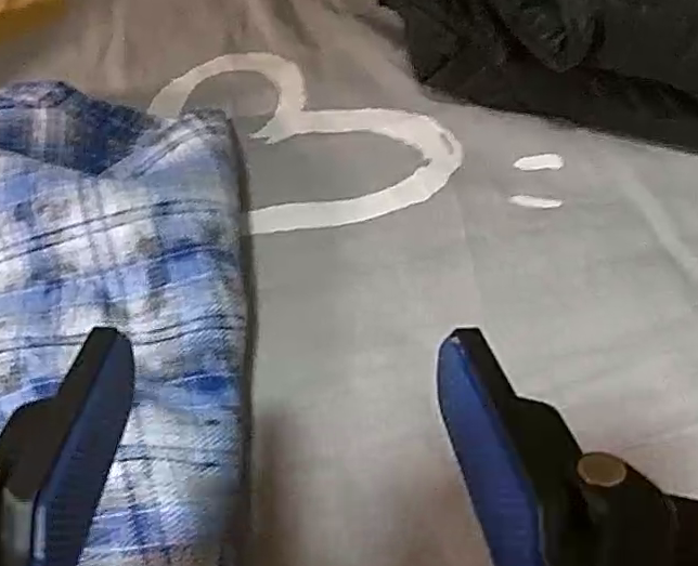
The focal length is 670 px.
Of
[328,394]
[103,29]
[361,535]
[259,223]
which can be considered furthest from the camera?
[103,29]

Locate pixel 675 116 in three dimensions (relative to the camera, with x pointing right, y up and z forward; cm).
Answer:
(13.8, 6.4, 24.9)

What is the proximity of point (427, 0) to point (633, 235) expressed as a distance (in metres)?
0.123

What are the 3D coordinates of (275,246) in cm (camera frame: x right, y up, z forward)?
(-2.7, 1.3, 24.3)

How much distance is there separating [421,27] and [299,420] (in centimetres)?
15.9

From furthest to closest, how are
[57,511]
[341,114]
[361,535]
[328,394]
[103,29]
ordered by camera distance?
[103,29] → [341,114] → [328,394] → [361,535] → [57,511]

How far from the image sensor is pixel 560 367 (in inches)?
8.34

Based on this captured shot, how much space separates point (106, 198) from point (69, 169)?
0.077ft

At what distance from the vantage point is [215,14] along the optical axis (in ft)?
1.105

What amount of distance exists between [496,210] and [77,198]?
0.155 m

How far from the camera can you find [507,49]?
0.804 feet

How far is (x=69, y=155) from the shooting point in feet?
0.818

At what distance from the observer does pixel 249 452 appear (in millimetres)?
195

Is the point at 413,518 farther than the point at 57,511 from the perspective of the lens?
Yes

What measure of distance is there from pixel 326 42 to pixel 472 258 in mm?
146

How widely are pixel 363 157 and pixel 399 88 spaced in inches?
1.83

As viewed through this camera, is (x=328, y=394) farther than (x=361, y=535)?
Yes

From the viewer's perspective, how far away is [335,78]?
0.984 feet

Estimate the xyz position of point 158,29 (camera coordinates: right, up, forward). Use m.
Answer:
(-0.102, 0.135, 0.330)

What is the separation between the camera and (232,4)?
0.343 metres

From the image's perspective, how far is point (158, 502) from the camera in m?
0.164

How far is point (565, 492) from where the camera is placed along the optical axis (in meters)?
0.081

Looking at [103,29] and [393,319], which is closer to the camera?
[393,319]
